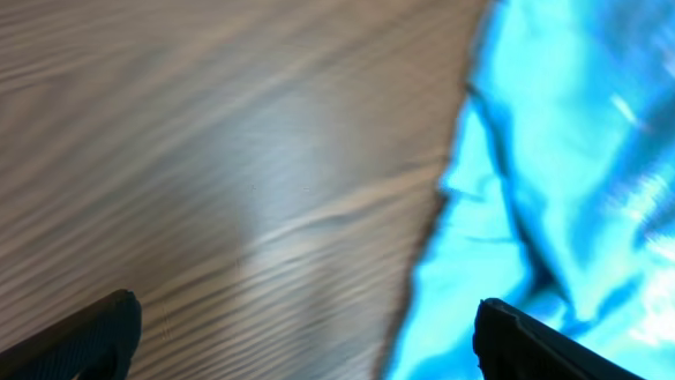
How far must you still advance to be level with the blue fabric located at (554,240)? In cm, please. Round it.
12 cm
Quick one: lateral offset from the jaws to the blue fabric? In cm, please. Round it.
right by 15 cm
